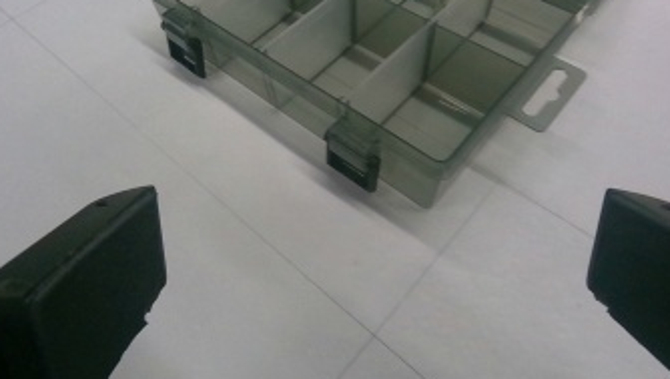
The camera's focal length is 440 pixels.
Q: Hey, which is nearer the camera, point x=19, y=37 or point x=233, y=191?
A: That's point x=233, y=191.
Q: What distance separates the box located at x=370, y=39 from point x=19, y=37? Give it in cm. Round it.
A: 22 cm
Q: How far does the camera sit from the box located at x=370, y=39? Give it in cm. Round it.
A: It's roughly 24 cm from the lens.
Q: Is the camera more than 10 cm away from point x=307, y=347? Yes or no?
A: yes
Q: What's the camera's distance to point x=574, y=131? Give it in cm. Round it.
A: Roughly 21 cm.
